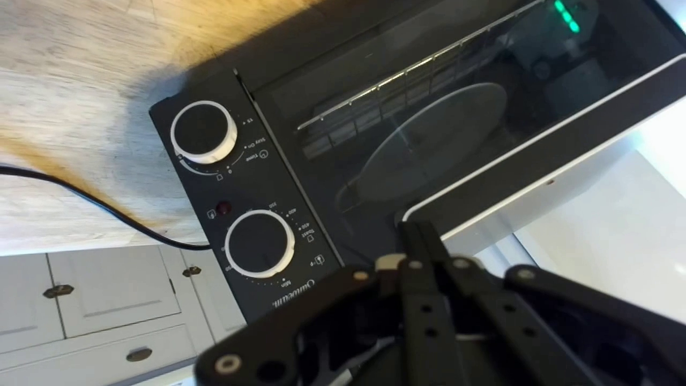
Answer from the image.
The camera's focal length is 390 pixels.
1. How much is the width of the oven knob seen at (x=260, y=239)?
~4.5 centimeters
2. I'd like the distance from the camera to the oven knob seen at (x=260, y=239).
~25.0 centimeters
